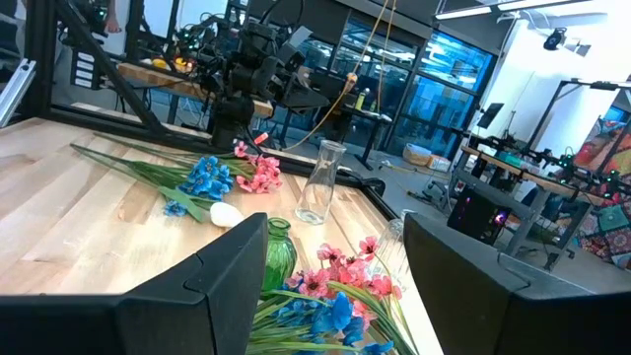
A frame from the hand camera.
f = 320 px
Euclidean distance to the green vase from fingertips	0.235m
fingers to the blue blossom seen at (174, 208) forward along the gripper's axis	0.264m
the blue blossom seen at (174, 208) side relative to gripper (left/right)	left
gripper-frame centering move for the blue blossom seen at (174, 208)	0.186m left; 0.125m down
